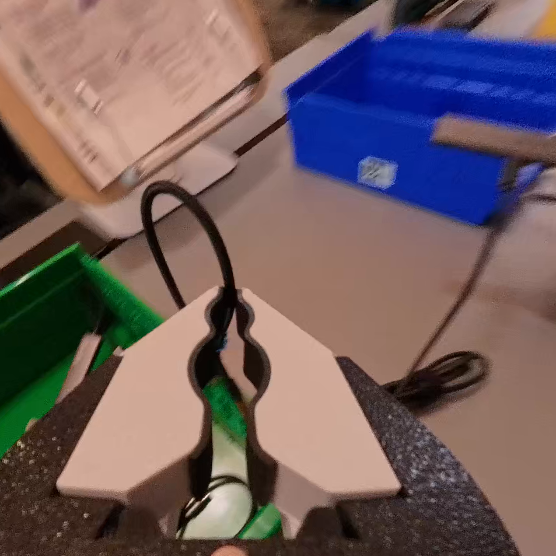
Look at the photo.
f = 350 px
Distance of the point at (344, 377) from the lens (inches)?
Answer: About 3.6 in from the camera.
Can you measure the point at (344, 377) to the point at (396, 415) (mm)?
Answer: Approximately 15 mm.
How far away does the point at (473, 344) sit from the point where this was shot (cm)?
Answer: It's about 34.7 cm away.
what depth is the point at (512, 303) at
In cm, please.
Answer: Maybe 37.6 cm.
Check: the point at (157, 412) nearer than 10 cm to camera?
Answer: Yes
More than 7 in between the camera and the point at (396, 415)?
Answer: No
